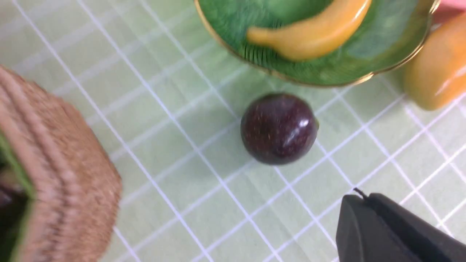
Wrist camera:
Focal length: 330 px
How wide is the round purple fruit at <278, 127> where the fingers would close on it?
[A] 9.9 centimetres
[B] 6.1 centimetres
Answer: B
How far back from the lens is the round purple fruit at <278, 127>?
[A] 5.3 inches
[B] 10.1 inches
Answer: B
